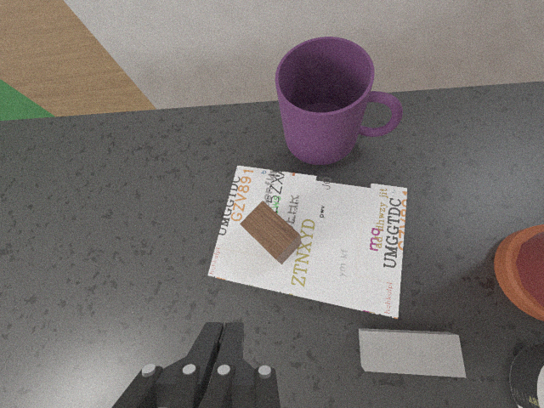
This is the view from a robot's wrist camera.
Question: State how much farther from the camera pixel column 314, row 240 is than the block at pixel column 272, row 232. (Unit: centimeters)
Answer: 4.0cm.

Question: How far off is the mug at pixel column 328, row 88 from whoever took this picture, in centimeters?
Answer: 32.4cm.

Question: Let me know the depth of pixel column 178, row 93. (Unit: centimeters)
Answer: 82.6cm.

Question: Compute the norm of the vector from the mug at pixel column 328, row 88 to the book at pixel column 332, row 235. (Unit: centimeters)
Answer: 18.0cm.

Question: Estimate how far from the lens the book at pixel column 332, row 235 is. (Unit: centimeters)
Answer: 27.4cm.

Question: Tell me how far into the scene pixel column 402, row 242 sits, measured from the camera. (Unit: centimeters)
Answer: 26.2cm.

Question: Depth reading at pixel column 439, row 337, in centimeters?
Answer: 23.9cm.

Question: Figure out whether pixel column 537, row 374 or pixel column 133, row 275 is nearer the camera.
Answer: Pixel column 537, row 374.

